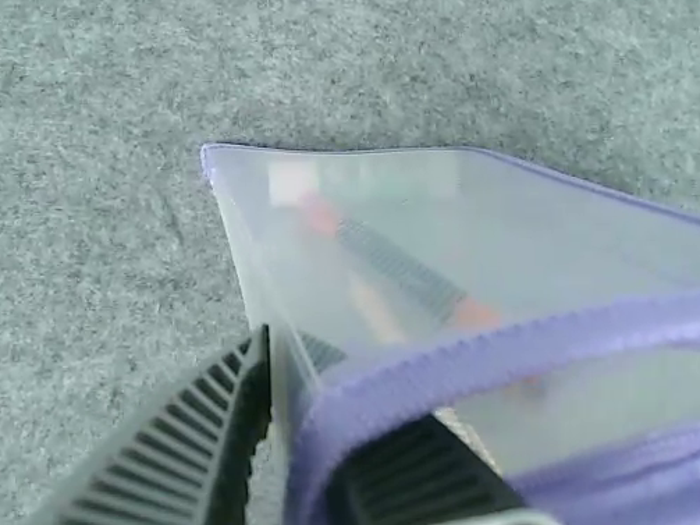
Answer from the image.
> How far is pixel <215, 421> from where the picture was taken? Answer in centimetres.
Roughly 10.3 centimetres.
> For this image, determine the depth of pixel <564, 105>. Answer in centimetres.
Roughly 31.9 centimetres.
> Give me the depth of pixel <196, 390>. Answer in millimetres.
Roughly 110 millimetres.
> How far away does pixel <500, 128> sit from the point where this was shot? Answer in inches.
Roughly 12.2 inches.
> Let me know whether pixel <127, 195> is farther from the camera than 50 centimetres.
No.
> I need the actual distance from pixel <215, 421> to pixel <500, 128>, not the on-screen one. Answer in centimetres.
Roughly 24.7 centimetres.
